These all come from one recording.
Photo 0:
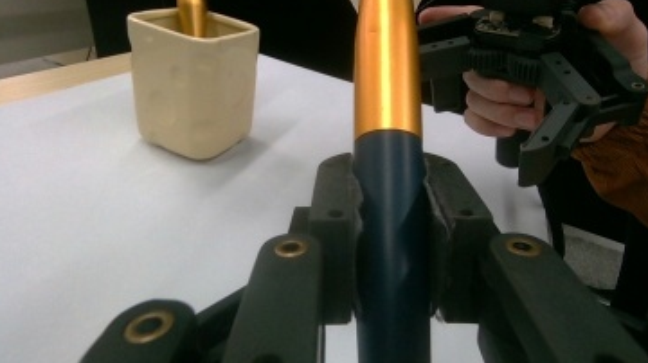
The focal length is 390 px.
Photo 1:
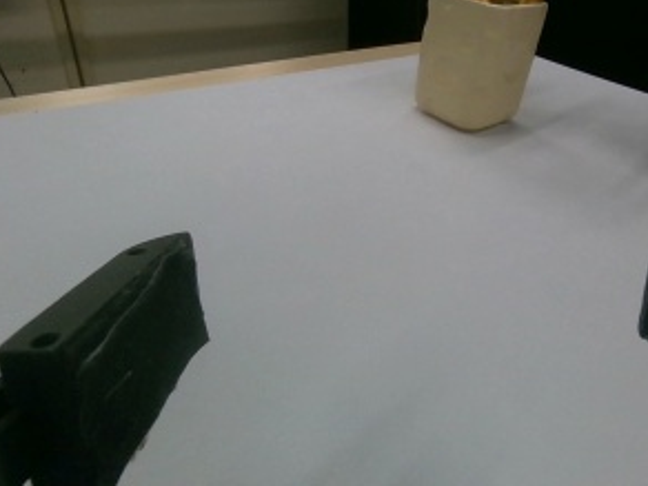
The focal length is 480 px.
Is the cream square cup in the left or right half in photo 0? left
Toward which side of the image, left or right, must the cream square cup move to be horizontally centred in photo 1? left
